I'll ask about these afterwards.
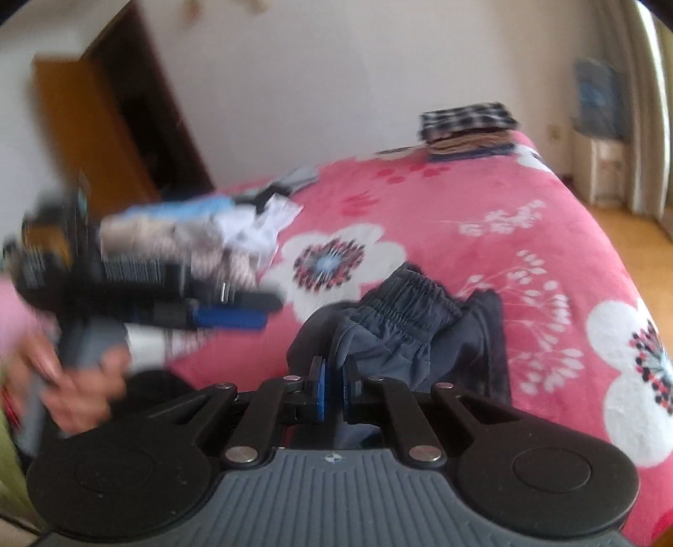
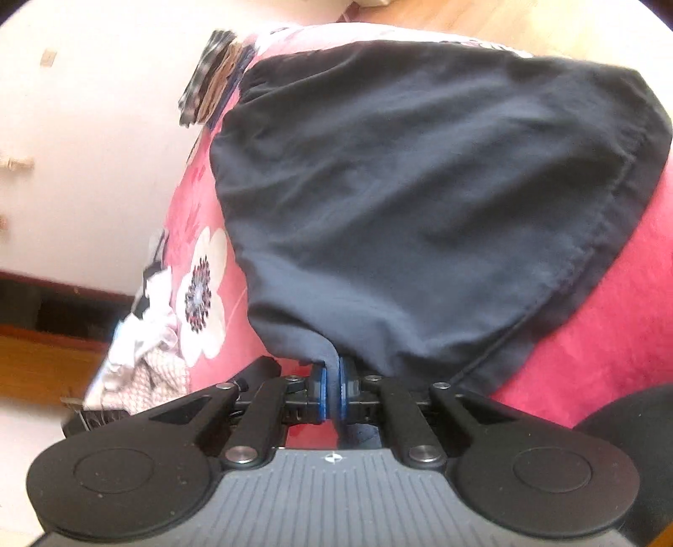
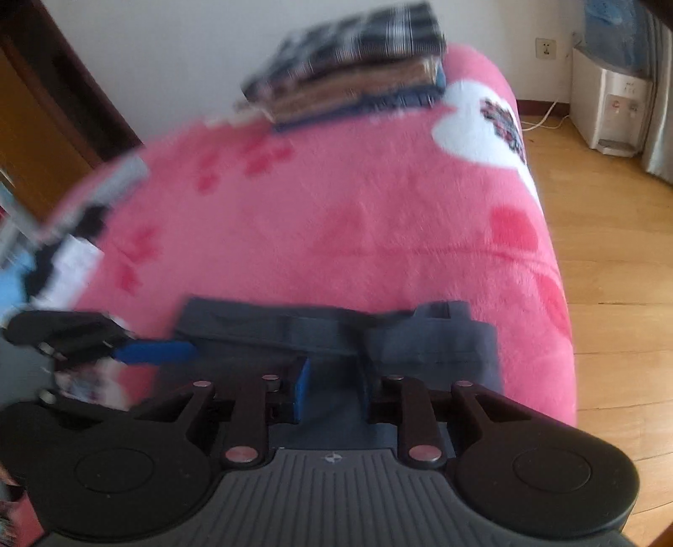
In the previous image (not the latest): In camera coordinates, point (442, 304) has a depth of 0.5 ft.
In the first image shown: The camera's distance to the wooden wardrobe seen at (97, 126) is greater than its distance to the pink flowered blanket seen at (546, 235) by 4.1 ft.
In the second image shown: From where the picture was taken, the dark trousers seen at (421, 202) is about 0.6 ft away.
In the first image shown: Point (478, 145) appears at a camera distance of 2.1 ft.
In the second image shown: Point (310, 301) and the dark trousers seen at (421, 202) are 0.3 ft apart.
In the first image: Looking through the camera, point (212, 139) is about 5.8 ft away.
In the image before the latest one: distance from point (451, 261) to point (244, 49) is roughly 2.3 ft
